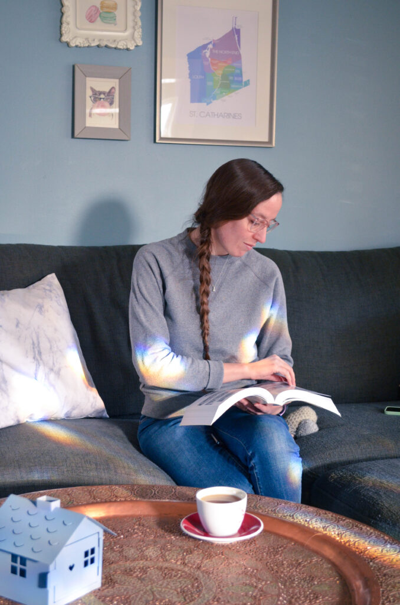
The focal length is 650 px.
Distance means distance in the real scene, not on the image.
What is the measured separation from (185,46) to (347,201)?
87 centimetres

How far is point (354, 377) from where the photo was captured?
2.21m

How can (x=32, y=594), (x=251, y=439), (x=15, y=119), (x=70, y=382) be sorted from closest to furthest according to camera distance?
1. (x=32, y=594)
2. (x=251, y=439)
3. (x=70, y=382)
4. (x=15, y=119)

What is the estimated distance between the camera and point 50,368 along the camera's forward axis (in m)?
1.78

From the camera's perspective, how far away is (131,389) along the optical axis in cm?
201

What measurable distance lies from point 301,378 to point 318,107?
3.62 ft

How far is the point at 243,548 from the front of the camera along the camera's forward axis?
922mm

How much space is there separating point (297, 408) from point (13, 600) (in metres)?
1.33

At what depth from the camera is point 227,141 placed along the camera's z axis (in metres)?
2.46

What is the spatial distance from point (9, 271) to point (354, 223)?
1.40 m

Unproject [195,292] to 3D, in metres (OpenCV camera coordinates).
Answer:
(-0.01, -0.03, 1.77)

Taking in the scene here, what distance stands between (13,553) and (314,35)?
2303 millimetres

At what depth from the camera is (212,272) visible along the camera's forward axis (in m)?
1.82

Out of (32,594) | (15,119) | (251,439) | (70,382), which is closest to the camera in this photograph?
(32,594)

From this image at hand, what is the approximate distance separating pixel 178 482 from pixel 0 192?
1249mm

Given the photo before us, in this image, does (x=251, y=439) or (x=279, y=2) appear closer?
(x=251, y=439)

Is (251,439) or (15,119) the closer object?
(251,439)

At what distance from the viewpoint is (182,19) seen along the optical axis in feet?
7.75

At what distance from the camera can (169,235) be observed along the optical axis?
245cm

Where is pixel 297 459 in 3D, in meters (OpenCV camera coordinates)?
(0.22, 0.36, 1.49)

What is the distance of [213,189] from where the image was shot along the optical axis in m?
1.77

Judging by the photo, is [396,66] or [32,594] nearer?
[32,594]

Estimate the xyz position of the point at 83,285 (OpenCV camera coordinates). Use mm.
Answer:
(-369, -55, 2053)
